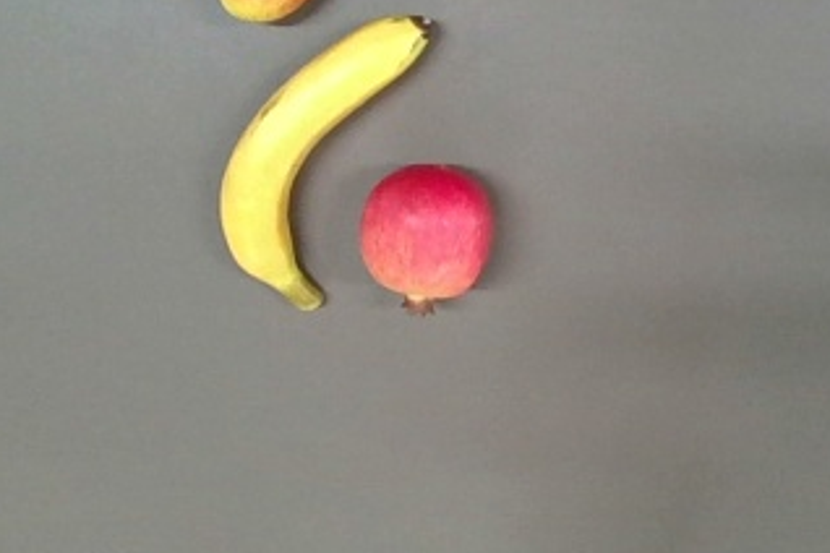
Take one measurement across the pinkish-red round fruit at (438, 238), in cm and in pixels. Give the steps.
True size: about 7.3 cm
Opposite edges: (361, 238), (491, 238)
Size in pixels = 491 - 361 = 130 px
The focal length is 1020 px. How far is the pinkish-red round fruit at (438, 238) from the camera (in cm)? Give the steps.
Distance from the camera = focal length * true size / size in pixels = 1020 * 7.3 / 130 = 57.3 cm
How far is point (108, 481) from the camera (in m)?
0.675
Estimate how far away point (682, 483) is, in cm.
65.2
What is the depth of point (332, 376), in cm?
65.1
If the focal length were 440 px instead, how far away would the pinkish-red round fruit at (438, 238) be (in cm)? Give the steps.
Distance from the camera = focal length * true size / size in pixels = 440 * 7.3 / 130 = 24.7 cm
